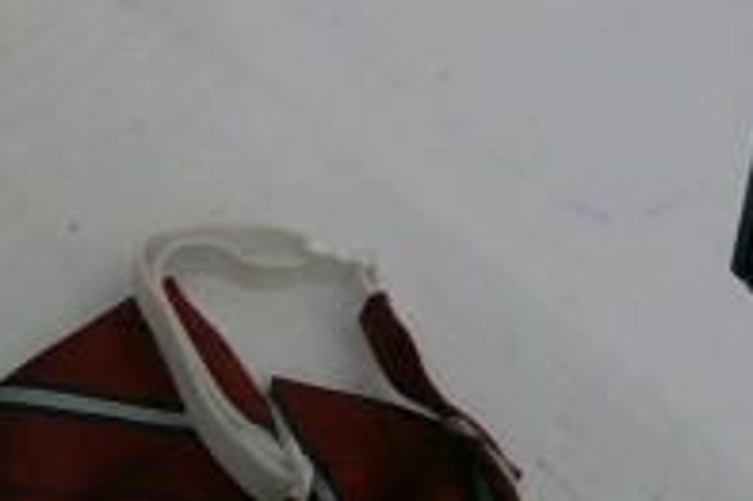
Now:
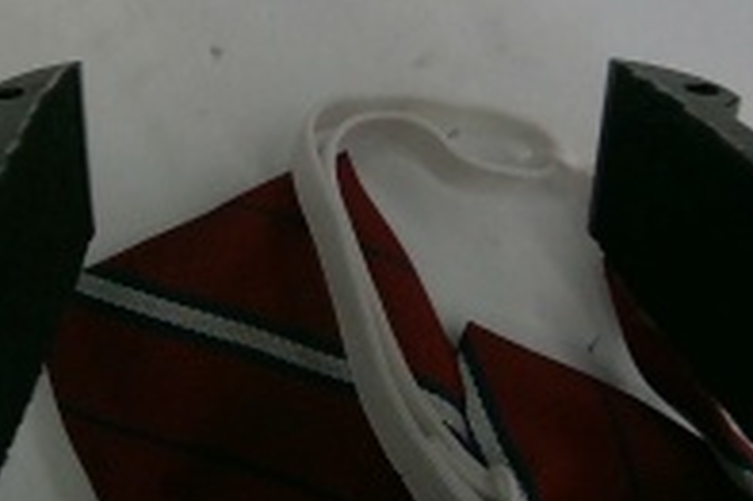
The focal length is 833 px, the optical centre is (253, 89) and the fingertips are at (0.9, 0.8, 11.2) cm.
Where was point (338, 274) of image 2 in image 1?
[170, 348]
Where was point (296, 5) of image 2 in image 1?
[126, 187]
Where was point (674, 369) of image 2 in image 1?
[407, 369]
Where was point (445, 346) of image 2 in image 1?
[257, 394]
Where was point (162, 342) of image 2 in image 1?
[50, 422]
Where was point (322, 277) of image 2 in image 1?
[161, 355]
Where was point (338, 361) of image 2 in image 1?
[181, 415]
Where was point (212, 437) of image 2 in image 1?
[95, 484]
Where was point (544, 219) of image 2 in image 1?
[317, 300]
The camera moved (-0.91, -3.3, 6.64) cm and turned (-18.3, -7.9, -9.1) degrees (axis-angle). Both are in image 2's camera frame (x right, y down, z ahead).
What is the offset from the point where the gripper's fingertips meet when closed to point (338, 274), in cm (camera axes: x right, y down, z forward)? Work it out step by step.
Same point in image 1: (170, 348)
Lens distortion: small
Corrected for the turn = (170, 348) rotated by (18.3, 7.9, 9.1) degrees = (269, 68)
Disparity in y = 68 - 274 = -206 px
Pixels from centre = 68 - 89 = -21 px
Depth = (focal length * move down - pixels from centre * move ahead) / disparity = (833 * (-3.3) - (-21) * 6.64) / (-206) = (-2748.9 - (-139.44)) / (-206) = -2609.46 / (-206) = 12.7 cm
Right of the camera = (x - centre x) * depth / focal length = (338 - 253) * 12.7 / 833 = 1.3 cm
Down from the camera = (y - centre y) * depth / focal length = (274 - 89) * 12.7 / 833 = 2.8 cm
From the fingertips = (right, down, depth) - fingertips = (1.3, 2.8, 12.7) - (0.9, 0.8, 11.2) = (0.4, 2.0, 1.5) cm
Between the fingers? no
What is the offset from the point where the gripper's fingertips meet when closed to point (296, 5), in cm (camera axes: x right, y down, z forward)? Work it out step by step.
Same point in image 1: (126, 187)
Lens distortion: small
Corrected for the turn = (126, 187) rotated by (18.3, 7.9, 9.1) degrees = (249, -93)
Disparity in y = -93 - 5 = -98 px
Pixels from centre = -93 - 89 = -182 px
Depth = (focal length * move down - pixels from centre * move ahead) / disparity = (833 * (-3.3) - (-182) * 6.64) / (-98) = (-2748.9 - (-1208.48)) / (-98) = -1540.42 / (-98) = 15.7 cm
Right of the camera = (x - centre x) * depth / focal length = (296 - 253) * 15.7 / 833 = 0.8 cm
Down from the camera = (y - centre y) * depth / focal length = (5 - 89) * 15.7 / 833 = -1.6 cm
From the fingertips = (right, down, depth) - fingertips = (0.8, -1.6, 15.7) - (0.9, 0.8, 11.2) = (-0.1, -2.4, 4.5) cm
Between the fingers? no
